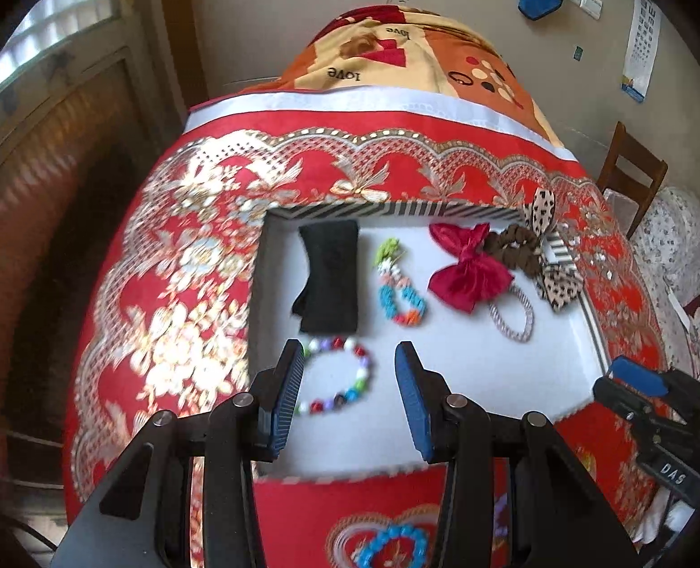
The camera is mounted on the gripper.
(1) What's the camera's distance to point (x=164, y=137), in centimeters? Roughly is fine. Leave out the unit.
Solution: 47
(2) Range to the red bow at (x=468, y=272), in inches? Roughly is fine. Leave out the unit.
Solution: 10
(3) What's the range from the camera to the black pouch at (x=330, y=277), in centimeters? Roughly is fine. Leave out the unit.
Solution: 22
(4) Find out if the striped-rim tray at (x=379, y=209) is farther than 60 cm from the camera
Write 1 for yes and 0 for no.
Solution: 0
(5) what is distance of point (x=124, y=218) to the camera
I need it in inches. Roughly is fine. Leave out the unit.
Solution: 11
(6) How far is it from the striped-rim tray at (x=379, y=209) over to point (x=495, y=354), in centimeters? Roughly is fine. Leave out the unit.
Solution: 18
